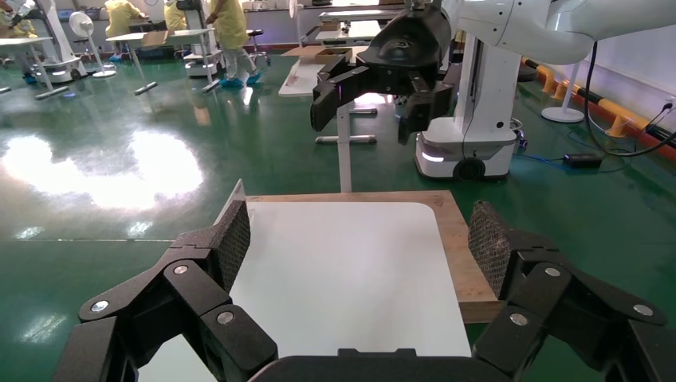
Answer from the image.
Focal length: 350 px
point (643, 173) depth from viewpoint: 267.2cm
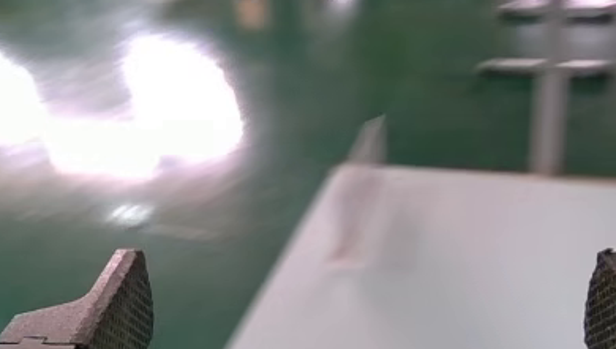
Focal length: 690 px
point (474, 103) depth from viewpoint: 306.0cm
